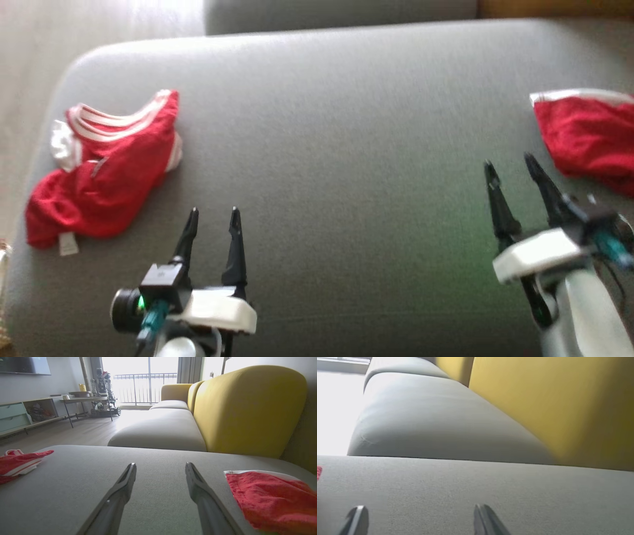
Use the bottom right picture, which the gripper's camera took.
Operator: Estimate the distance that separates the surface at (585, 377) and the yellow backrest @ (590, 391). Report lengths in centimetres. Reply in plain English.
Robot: Measured in 3D, the distance from the surface at (585, 377) to the yellow backrest @ (590, 391) is 4.8 centimeters.
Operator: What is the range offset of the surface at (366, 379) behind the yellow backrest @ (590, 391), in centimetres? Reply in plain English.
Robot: The difference in camera distance, the surface at (366, 379) minus the yellow backrest @ (590, 391), is 95.9 centimeters.
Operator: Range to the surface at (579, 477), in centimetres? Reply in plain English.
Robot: From the viewpoint of this photo, the surface at (579, 477) is 55.5 centimeters away.
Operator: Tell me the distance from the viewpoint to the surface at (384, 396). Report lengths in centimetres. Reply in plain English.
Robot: The surface at (384, 396) appears at a camera distance of 100.8 centimeters.
